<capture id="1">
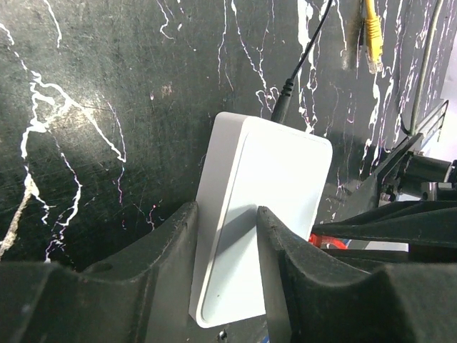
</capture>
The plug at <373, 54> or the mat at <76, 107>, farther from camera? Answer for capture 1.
plug

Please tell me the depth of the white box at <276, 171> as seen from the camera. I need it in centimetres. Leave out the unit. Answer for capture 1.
15.2

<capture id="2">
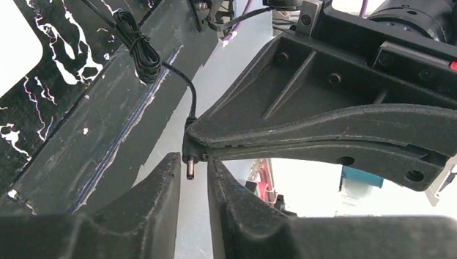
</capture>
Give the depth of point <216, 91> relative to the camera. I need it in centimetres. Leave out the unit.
51.8

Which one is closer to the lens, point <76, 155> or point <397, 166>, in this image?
point <397, 166>

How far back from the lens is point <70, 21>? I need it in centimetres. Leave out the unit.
23.4

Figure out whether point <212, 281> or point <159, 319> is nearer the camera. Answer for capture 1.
point <159, 319>

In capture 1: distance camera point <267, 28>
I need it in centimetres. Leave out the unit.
16.0

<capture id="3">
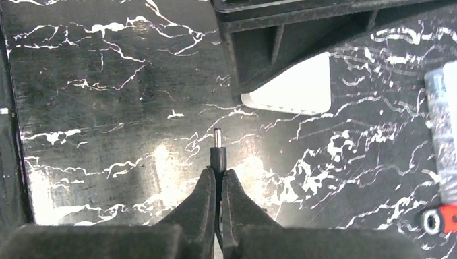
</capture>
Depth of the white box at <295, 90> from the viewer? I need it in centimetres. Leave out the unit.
32.1

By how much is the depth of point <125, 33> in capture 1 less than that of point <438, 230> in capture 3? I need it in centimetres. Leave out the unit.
28.8

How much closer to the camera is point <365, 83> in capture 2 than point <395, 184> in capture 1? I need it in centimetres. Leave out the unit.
29.3

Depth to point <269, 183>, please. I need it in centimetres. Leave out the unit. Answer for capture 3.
31.7

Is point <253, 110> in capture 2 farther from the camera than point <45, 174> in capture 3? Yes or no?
No.

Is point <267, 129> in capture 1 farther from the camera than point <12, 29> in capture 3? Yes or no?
No.

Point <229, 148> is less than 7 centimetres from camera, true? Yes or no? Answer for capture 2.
No.

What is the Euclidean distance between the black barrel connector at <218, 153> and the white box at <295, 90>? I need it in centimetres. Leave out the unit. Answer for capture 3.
20.4

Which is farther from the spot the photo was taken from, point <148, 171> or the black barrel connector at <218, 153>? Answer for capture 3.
point <148, 171>

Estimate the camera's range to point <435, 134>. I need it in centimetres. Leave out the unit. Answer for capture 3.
42.9

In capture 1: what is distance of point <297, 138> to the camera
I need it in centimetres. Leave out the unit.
15.6

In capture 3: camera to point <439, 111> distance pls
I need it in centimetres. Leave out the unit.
42.2

